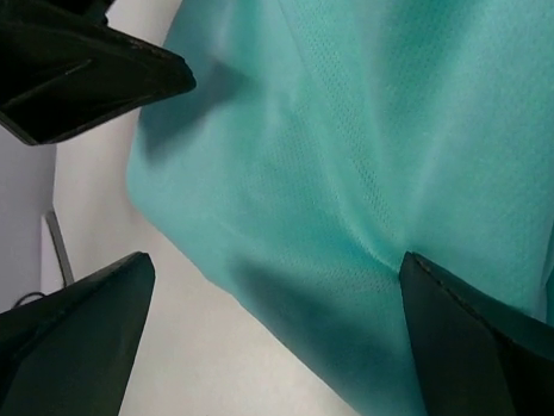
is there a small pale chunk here Nope
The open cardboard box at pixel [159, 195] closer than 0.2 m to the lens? I can't answer that: there isn't an open cardboard box in the photo.
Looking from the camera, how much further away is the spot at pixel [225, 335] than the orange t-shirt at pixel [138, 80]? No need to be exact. This image doesn't seem to have an orange t-shirt in it.
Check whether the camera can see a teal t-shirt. Yep
